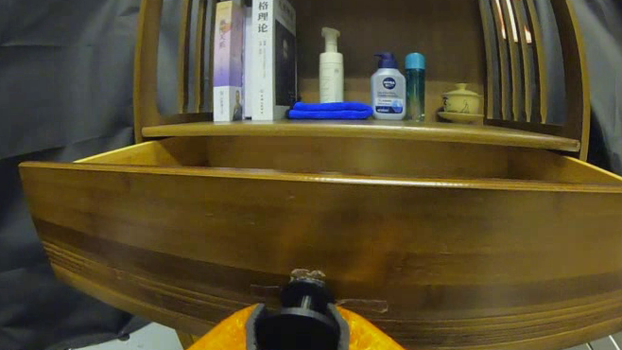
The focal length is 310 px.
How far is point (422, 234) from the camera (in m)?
0.153
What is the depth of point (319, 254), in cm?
16.8
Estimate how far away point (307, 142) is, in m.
0.406
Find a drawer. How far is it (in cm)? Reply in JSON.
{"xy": [491, 247], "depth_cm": 14.6}
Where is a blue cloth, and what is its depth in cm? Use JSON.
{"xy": [336, 110], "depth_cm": 49.0}
